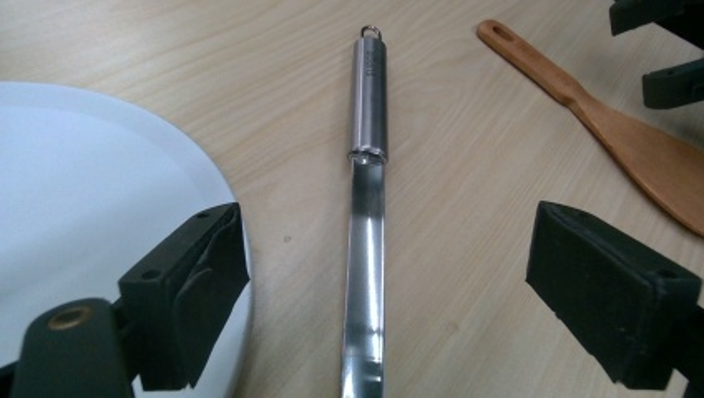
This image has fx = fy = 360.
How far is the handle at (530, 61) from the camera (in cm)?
26.4
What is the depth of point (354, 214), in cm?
17.0
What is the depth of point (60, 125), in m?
0.16
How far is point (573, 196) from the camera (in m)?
0.21
